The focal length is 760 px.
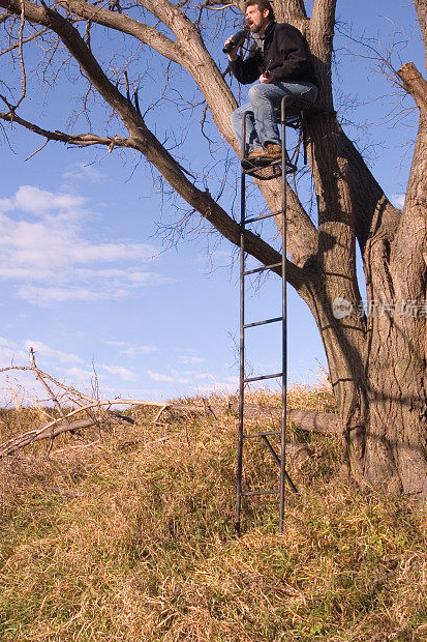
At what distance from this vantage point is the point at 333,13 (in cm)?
755

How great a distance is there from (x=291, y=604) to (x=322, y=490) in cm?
149

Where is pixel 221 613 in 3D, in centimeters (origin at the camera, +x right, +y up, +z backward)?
(6, -199, -524)

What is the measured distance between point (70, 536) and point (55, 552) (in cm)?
18

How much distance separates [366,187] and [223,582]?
4068mm

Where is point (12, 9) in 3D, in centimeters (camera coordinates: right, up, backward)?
(-175, 271, -664)

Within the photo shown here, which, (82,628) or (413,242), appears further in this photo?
(413,242)

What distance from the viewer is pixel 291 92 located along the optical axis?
6.85 m

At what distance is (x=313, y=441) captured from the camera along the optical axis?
7.36 meters

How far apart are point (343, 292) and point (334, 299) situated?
116mm

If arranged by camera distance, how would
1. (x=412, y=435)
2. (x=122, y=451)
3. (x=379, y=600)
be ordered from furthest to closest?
(x=122, y=451)
(x=412, y=435)
(x=379, y=600)

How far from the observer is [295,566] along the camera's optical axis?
562 cm

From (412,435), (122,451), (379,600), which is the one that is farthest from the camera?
(122,451)

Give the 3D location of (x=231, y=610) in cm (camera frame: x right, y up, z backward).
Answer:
(12, -196, -521)

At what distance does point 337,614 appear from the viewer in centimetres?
522

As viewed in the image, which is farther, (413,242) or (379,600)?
(413,242)

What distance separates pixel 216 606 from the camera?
210 inches

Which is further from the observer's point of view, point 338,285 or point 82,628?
point 338,285

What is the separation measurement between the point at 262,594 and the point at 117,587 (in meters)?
1.16

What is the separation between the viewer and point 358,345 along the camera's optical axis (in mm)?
7049

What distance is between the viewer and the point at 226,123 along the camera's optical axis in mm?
7497

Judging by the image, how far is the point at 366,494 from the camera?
21.6 ft

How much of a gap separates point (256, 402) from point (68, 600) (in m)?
3.29
